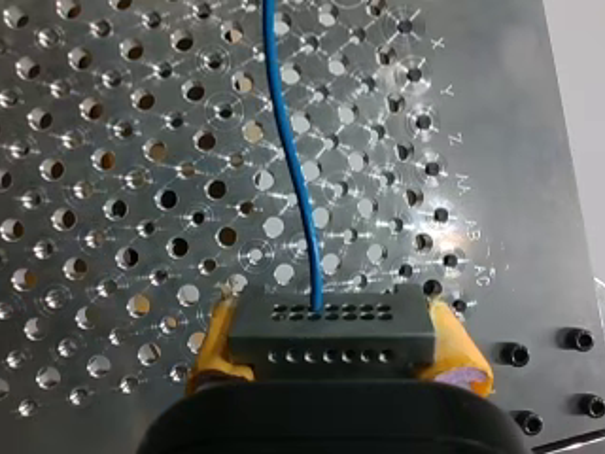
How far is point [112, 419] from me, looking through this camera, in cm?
23
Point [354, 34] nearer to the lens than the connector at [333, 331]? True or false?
False
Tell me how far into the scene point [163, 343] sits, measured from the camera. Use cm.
23
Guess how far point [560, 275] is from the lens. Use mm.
244
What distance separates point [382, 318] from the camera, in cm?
11
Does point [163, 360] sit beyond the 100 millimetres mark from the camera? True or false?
True
